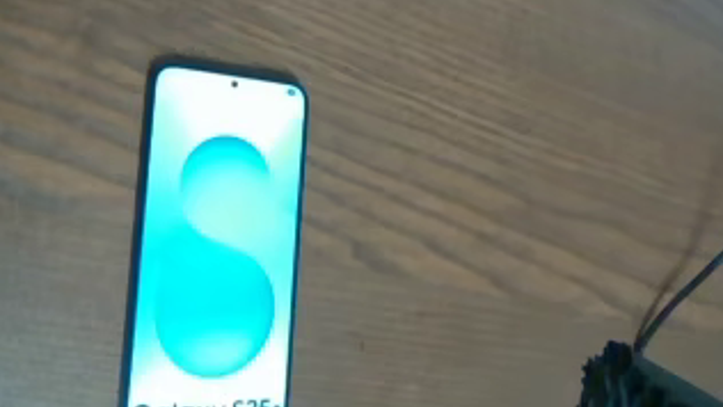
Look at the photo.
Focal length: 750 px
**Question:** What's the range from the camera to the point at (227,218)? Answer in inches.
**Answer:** The point at (227,218) sits about 12.4 in away.

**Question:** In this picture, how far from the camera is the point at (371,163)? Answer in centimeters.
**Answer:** The camera is 37.1 cm from the point at (371,163).

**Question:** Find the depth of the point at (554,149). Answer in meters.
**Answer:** Roughly 0.447 m from the viewpoint.

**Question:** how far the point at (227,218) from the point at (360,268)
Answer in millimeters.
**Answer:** It's about 80 mm.

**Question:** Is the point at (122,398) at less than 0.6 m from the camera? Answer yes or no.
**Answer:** Yes.

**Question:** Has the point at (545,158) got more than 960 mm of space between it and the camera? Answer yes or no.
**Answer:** No.

